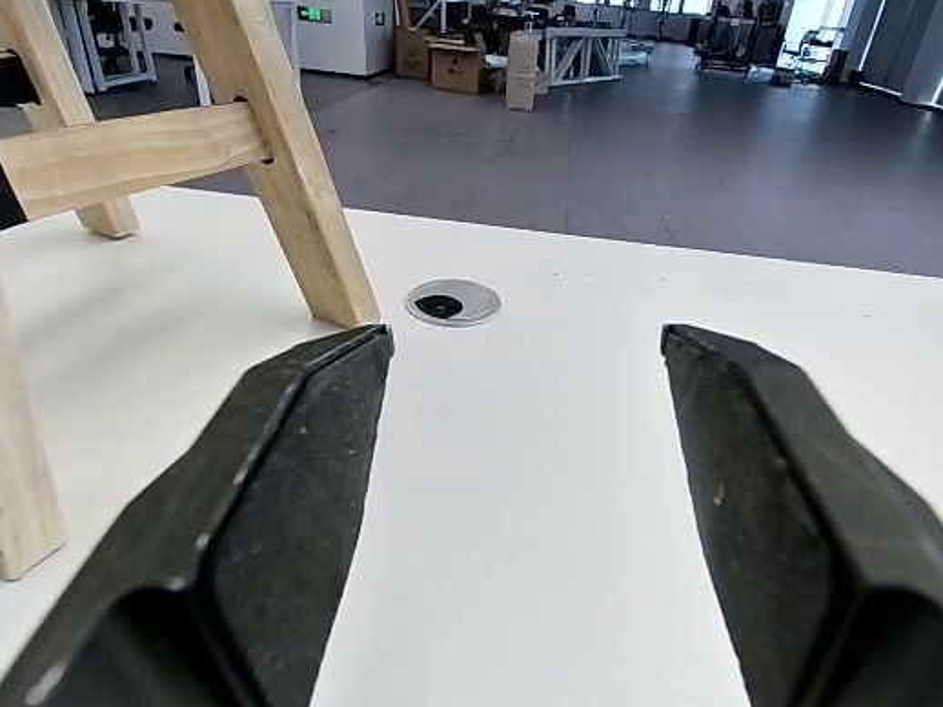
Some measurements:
For the crossbar near x=122, y=155, the width is 0.025 m.
